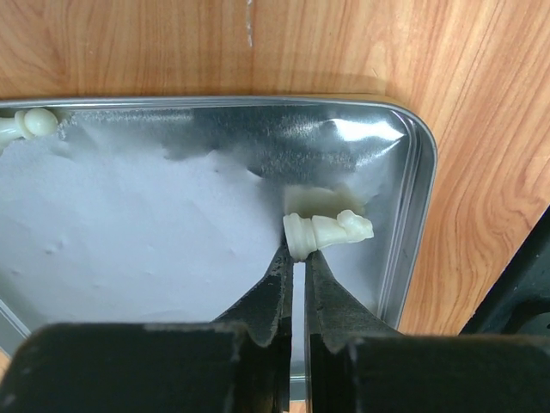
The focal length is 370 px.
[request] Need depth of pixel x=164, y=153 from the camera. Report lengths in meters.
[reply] 0.125 meters.
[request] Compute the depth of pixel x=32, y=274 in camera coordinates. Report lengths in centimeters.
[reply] 16.5 centimeters.
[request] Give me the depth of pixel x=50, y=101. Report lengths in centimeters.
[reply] 11.3 centimeters.
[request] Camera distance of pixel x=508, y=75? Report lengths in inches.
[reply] 4.1 inches.
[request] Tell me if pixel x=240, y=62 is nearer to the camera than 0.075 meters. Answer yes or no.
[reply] No.
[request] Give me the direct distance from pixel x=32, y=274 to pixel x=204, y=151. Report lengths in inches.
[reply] 4.0 inches.
